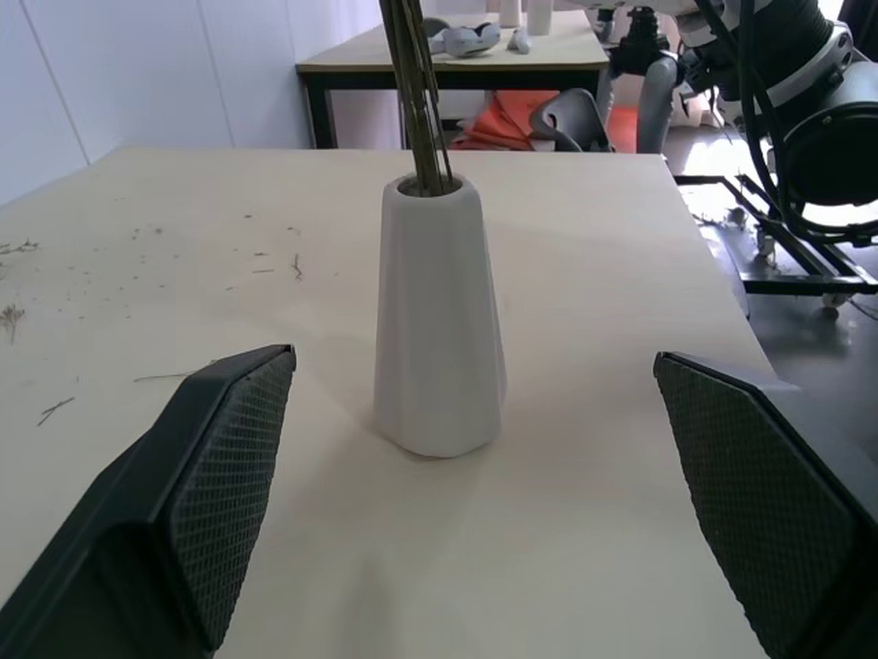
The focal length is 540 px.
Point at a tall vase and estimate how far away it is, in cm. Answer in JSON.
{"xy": [441, 367], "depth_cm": 26.0}
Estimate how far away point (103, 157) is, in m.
0.80
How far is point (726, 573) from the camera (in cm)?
8.0
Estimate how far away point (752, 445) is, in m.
0.07
